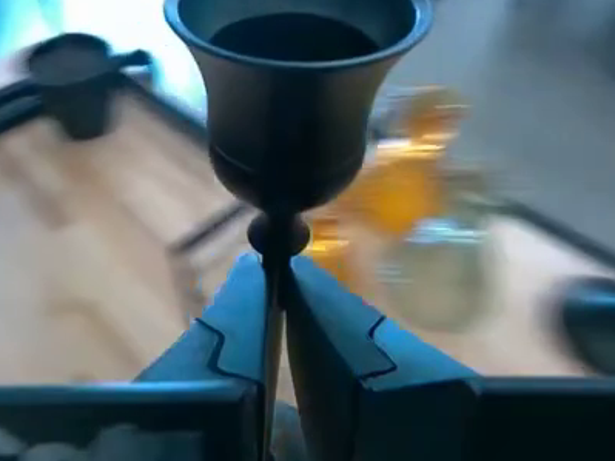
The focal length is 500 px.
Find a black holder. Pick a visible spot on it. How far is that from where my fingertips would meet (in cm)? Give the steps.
Where the fingertips would meet: at (285, 281), depth ≈ 10.9 cm
Black holder: at (293, 77), depth ≈ 7.3 cm
Forward = object depth − fingertip depth = 7.3 − 10.9 = -3.6 cm
Right of the fingertips ≈ -0.2 cm
Down from the fingertips ≈ -3.6 cm
Total distance = √(forward² + right² + down²) = √((-3.6)² + (-0.2)² + (-3.6)²) = 5.1 cm
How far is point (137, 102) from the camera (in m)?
0.703
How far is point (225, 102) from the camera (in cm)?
8.1
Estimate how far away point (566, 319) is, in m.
0.288
